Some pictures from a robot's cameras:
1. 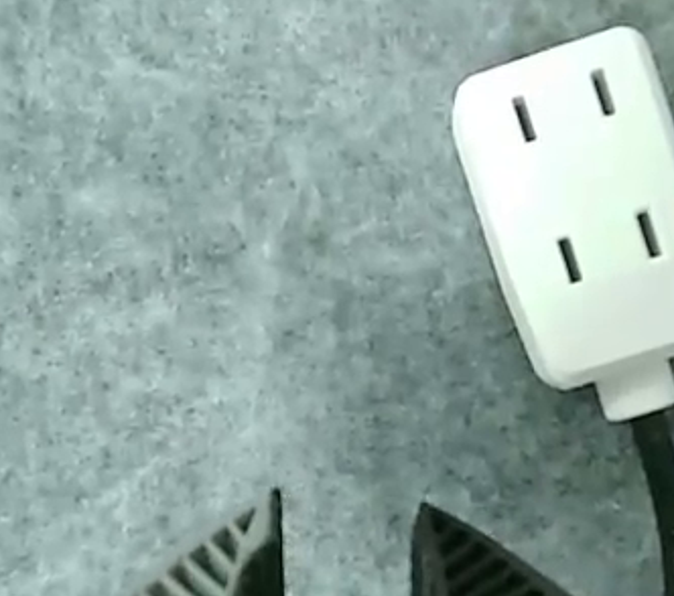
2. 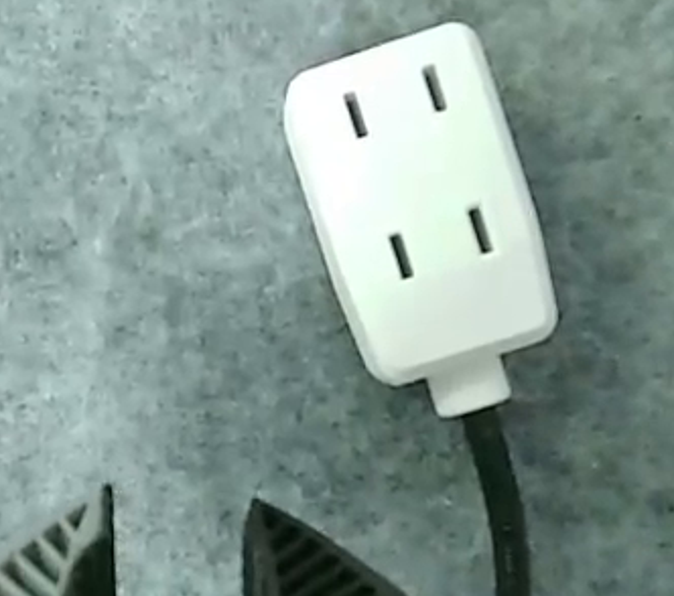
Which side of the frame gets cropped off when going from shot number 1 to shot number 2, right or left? left
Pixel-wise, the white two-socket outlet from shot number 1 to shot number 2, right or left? left
